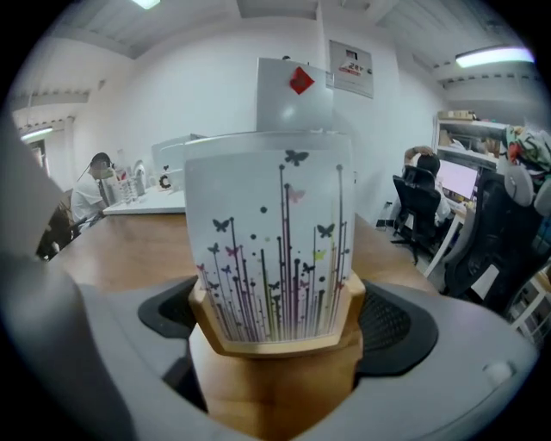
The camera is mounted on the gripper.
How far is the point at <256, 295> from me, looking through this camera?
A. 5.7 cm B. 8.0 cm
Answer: B. 8.0 cm
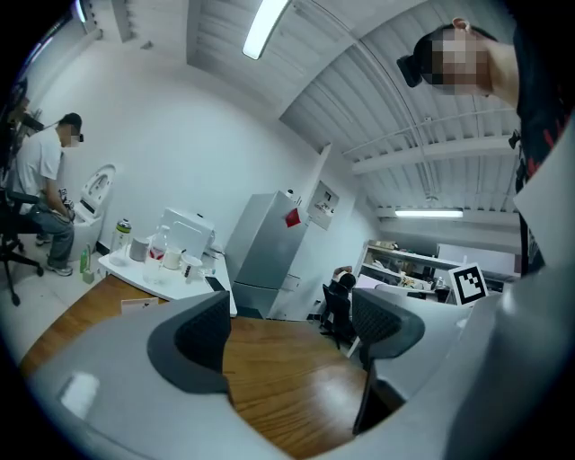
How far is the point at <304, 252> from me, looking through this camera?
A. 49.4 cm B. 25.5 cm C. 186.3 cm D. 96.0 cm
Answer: C. 186.3 cm
